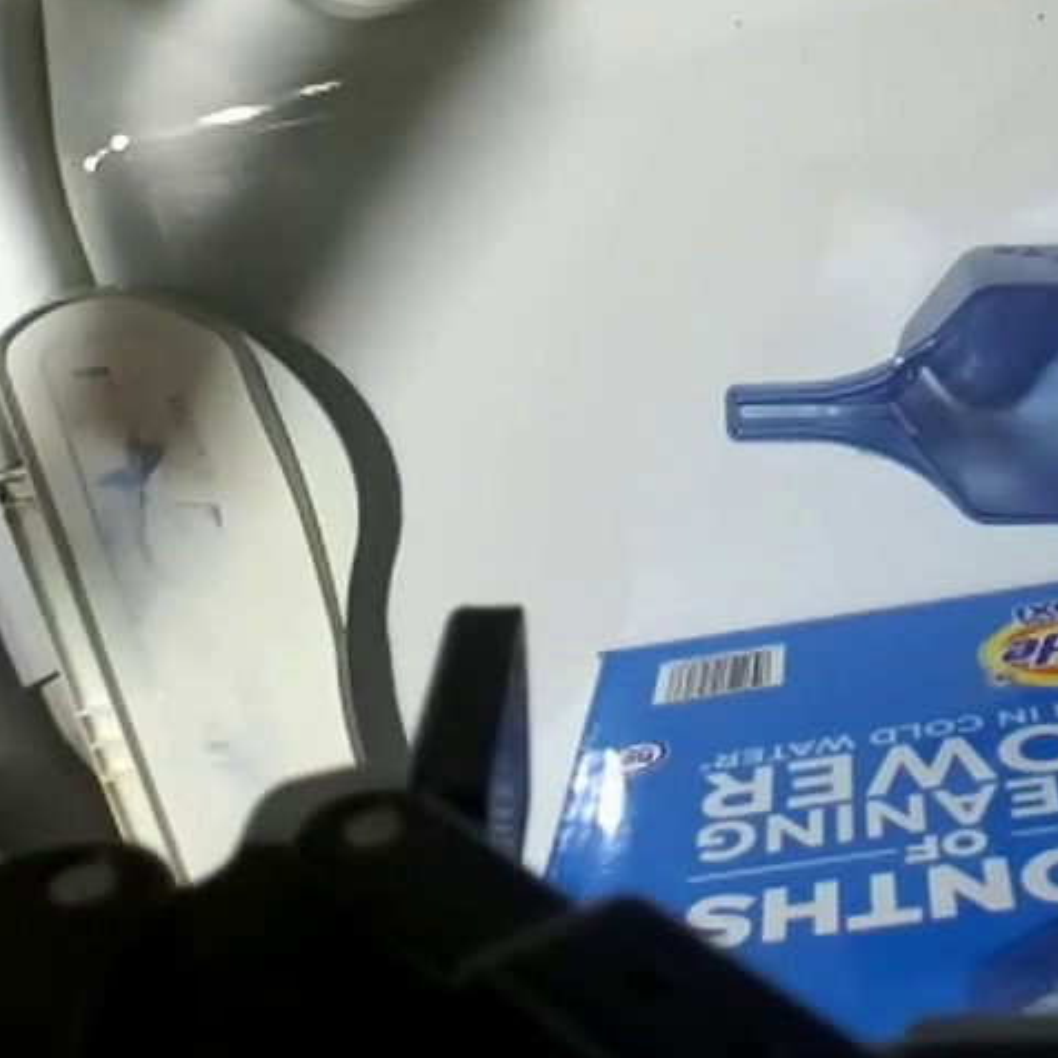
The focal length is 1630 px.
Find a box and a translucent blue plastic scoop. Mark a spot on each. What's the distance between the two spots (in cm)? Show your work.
Box: pixel (985, 803), depth ≈ 39.4 cm
Translucent blue plastic scoop: pixel (1045, 396), depth ≈ 48.6 cm
Difference in the image plane ≈ 10.9 cm
Depth difference = 48.6 - 39.4 = 9.2 cm
Total distance = √(difference in the image plane² + depth difference²) = √(10.9² + 9.2²) = 14.3 cm
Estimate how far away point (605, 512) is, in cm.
51.5
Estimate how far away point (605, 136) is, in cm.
47.5
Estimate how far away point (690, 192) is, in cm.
47.8
